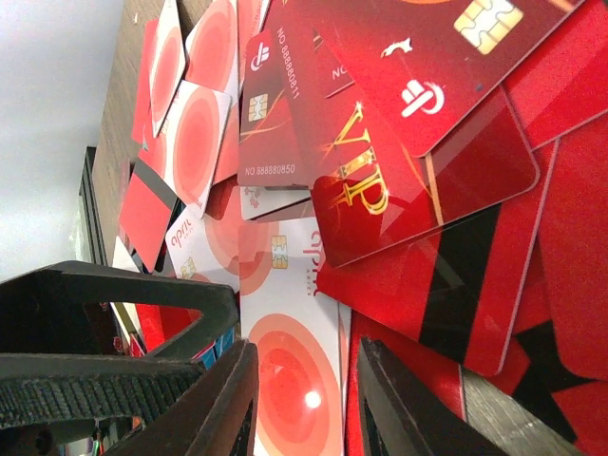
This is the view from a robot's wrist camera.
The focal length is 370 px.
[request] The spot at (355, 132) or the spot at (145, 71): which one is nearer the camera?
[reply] spot at (355, 132)
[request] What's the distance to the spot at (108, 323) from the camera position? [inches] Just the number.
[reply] 6.3
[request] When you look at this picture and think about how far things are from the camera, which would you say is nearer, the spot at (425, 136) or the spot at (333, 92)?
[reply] spot at (425, 136)
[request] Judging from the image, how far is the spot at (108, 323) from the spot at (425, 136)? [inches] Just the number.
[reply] 5.9
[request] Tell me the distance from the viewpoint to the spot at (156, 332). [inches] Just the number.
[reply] 7.9
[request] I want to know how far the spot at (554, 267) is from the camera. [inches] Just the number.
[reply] 2.5
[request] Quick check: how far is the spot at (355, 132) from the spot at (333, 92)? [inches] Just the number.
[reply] 0.6
